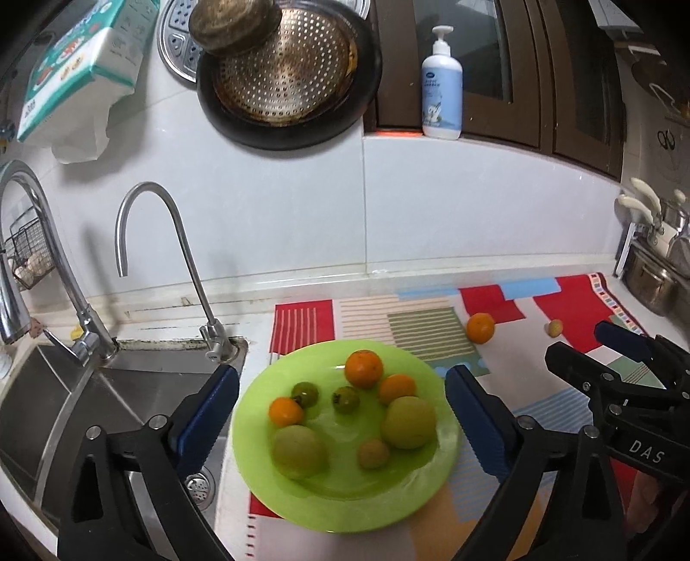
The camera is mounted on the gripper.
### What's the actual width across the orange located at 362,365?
about 3.9 cm

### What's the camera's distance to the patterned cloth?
about 36.7 cm

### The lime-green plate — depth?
about 17.3 cm

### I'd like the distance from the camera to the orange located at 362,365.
about 26.1 cm

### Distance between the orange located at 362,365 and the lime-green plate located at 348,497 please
about 13.3 cm

